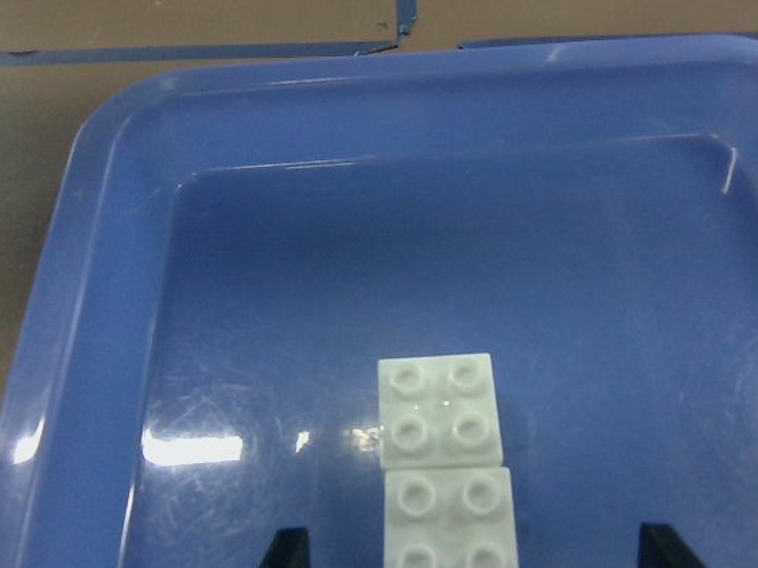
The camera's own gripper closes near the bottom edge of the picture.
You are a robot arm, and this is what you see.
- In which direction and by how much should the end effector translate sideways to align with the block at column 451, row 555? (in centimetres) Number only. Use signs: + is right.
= -0.6
